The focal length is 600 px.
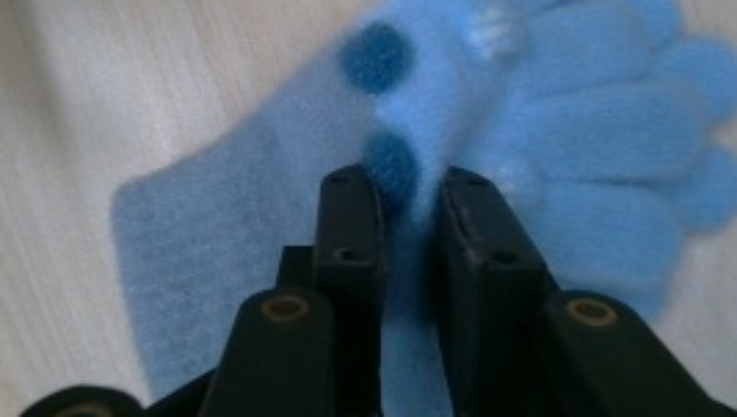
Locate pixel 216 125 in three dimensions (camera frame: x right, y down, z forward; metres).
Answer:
(-0.037, -0.020, 0.143)

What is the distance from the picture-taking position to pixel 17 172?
145 millimetres

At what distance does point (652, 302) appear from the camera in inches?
5.43

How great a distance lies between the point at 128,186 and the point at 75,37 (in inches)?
1.57

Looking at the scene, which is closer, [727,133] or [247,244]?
[247,244]

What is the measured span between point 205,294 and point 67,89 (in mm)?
72

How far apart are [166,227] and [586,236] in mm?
88

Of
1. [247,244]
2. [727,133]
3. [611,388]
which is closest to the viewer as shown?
[611,388]

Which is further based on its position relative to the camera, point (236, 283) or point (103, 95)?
point (103, 95)

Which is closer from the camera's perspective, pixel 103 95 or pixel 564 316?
pixel 564 316

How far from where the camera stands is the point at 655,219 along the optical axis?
0.115 meters

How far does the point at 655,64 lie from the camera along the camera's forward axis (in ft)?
0.363

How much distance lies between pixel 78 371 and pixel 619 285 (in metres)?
0.125

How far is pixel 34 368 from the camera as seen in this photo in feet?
0.481

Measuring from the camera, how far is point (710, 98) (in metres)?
0.123

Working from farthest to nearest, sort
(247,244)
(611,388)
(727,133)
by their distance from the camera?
(727,133) > (247,244) > (611,388)

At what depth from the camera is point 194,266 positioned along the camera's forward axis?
0.374 feet

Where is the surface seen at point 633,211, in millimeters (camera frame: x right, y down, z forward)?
(49, 0, 113)

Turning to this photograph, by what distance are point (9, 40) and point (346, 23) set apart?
3.36 inches

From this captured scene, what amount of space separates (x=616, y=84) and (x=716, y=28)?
0.168 feet

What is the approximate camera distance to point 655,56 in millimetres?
111

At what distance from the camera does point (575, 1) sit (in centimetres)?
11.0

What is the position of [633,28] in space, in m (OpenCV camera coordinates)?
(0.049, -0.033, 0.112)
